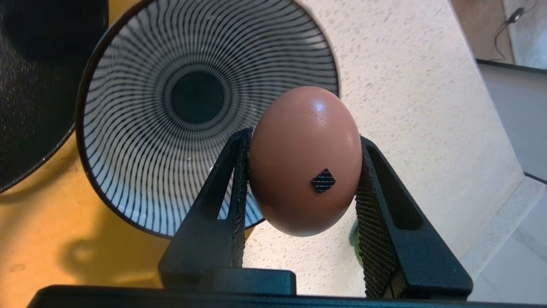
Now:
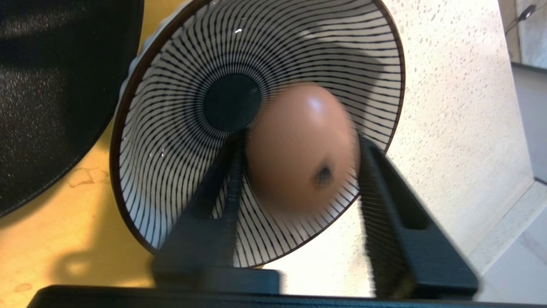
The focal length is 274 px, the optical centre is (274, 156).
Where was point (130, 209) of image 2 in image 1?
[96, 176]
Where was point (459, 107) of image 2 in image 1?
[427, 101]
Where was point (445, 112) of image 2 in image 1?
[414, 107]
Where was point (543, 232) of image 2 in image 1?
[537, 225]
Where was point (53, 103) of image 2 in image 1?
[37, 97]
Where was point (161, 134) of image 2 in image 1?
[130, 123]
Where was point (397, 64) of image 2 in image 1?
[325, 55]
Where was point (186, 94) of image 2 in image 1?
[152, 90]
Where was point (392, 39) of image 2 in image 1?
[316, 35]
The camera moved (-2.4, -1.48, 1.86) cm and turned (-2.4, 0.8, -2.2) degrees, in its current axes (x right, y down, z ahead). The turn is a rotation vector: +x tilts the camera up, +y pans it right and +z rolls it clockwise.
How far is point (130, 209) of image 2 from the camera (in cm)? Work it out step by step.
Match in image 1: (96, 176)
Lens distortion: small
With the camera's turn undone = (96, 176) rotated by (2.4, -0.8, 2.2) degrees = (90, 158)
Disparity in y = 158 - 209 = -51 px
Pixels from centre = 158 - 156 = 2 px
Depth = (focal length * move down - pixels from centre * move ahead) / disparity = (274 * (-1.48) - 2 * 1.86) / (-51) = (-405.52 - 3.72) / (-51) = -409.24 / (-51) = 8.0 cm
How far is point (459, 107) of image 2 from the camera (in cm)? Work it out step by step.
Match in image 1: (427, 101)
Lens distortion: small
With the camera's turn undone = (427, 101) rotated by (2.4, -0.8, 2.2) degrees = (426, 95)
Disparity in x = 426 - 459 = -33 px
Pixels from centre = 426 - 274 = 152 px
Depth = (focal length * move right - pixels from centre * move ahead) / disparity = (274 * (-2.4) - 152 * 1.86) / (-33) = (-657.6 - 282.72) / (-33) = -940.32 / (-33) = 28.5 cm
